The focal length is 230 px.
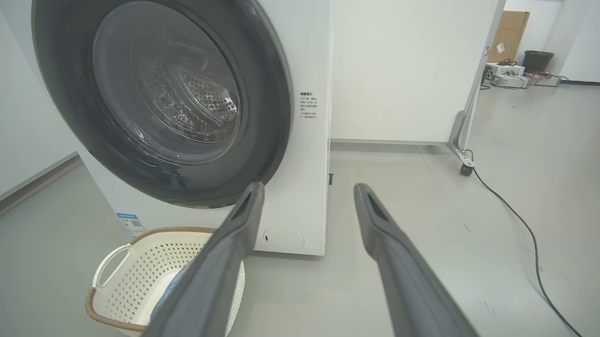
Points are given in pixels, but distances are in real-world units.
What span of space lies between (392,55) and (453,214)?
0.618 meters

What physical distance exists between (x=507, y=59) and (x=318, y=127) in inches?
124.72

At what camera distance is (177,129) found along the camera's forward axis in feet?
1.646

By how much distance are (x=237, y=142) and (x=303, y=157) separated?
127mm

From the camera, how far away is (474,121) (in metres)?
1.430

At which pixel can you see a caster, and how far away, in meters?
[466,170], 0.936 meters

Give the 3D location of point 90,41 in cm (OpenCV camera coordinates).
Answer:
(-35.6, -24.4, 37.5)

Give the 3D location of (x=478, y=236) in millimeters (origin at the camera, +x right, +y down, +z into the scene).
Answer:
(553, 161, 688)

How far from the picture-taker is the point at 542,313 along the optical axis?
19.20 inches

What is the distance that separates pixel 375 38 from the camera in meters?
0.827

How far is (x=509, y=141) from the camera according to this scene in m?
1.195

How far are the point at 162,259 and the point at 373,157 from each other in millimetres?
941

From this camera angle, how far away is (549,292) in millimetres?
526

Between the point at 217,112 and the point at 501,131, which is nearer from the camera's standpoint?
the point at 217,112

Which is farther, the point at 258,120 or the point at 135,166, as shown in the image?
the point at 135,166

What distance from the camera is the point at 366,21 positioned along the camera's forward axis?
802 mm

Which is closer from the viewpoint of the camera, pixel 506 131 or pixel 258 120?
pixel 258 120

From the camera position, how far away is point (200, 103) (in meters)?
0.465
